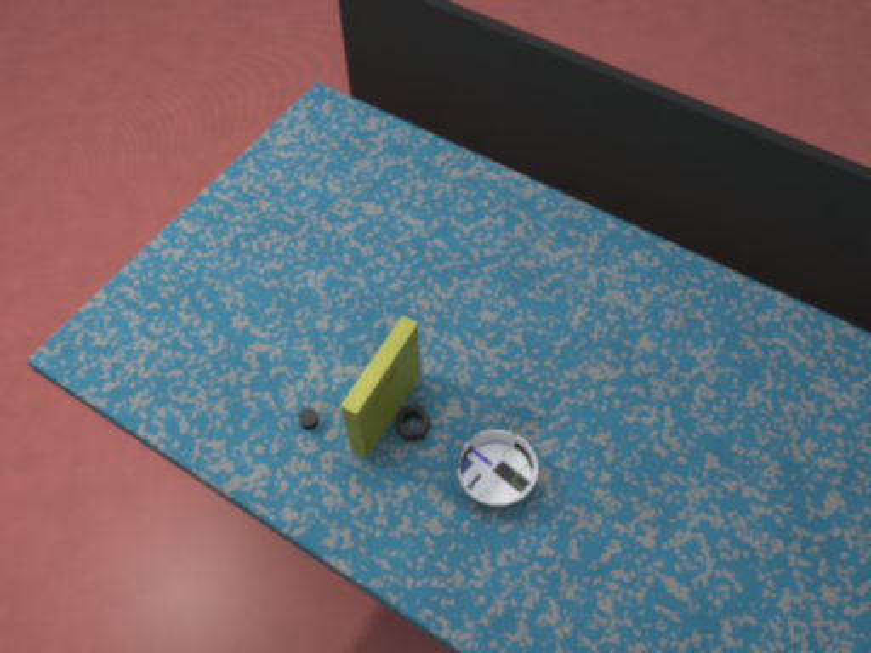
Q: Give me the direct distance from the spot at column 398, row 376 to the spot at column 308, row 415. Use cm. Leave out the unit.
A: 12.6
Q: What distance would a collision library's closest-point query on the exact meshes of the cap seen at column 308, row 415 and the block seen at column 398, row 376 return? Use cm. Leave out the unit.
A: 5.4
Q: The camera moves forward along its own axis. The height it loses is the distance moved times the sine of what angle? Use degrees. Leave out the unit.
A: 57
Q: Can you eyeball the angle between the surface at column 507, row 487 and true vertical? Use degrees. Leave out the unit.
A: 90
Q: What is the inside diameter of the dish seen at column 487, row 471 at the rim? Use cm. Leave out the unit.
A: 8.7
